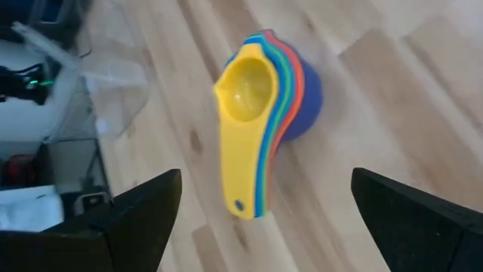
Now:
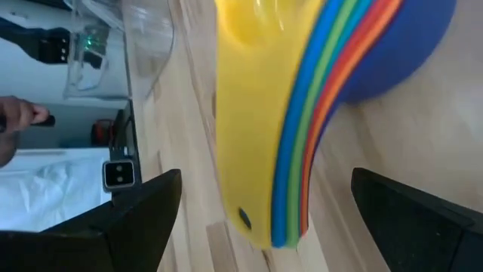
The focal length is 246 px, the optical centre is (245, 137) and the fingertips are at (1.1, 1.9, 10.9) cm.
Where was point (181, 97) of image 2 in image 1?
[160, 135]
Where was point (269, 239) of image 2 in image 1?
[252, 214]
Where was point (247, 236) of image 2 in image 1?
[240, 214]
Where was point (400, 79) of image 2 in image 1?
[307, 130]
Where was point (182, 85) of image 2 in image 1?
[160, 127]
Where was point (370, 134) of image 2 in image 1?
[298, 160]
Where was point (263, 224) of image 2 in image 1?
[250, 205]
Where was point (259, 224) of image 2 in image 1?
[248, 205]
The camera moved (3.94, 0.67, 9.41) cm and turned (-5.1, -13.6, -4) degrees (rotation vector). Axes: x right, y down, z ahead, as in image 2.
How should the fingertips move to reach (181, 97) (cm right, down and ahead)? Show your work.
Same point in image 1: (160, 135)
Lens distortion: small
Without the rotation = (160, 135) rotated by (5.1, 13.6, 4) degrees = (222, 110)
Shift in x = 222 - 181 = 41 px
Pixels from centre = 222 - 245 = -23 px
Depth = (focal length * move right - pixels from centre * move ahead) / shift = (246 * 3.94 - (-23) * 9.41) / 41 = (969.24 - (-216.43)) / 41 = 1185.67 / 41 = 28.9 cm
Right of the camera = (x - centre x) * depth / focal length = (181 - 245) * 28.9 / 246 = -7.5 cm
Down from the camera = (y - centre y) * depth / focal length = (97 - 137) * 28.9 / 246 = -4.7 cm
From the fingertips = (right, down, depth) - fingertips = (-7.5, -4.7, 28.9) - (1.1, 1.9, 10.9) = (-8.6, -6.6, 18.0) cm
Is that point where the fingertips would close? no
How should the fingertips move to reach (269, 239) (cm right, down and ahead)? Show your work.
Same point in image 1: (252, 214)
Lens distortion: small
Without the rotation = (252, 214) rotated by (5.1, 13.6, 4) degrees = (306, 195)
Shift in y = 195 - 239 = -44 px
Pixels from centre = 195 - 137 = 58 px
Depth = (focal length * move down - pixels from centre * move ahead) / shift = (246 * 0.67 - 58 * 9.41) / (-44) = (164.82 - 545.78) / (-44) = -380.96 / (-44) = 8.7 cm
Right of the camera = (x - centre x) * depth / focal length = (269 - 245) * 8.7 / 246 = 0.8 cm
Down from the camera = (y - centre y) * depth / focal length = (239 - 137) * 8.7 / 246 = 3.6 cm
From the fingertips = (right, down, depth) - fingertips = (0.8, 3.6, 8.7) - (1.1, 1.9, 10.9) = (-0.3, 1.7, -2.2) cm
Is that point where the fingertips would close? maybe
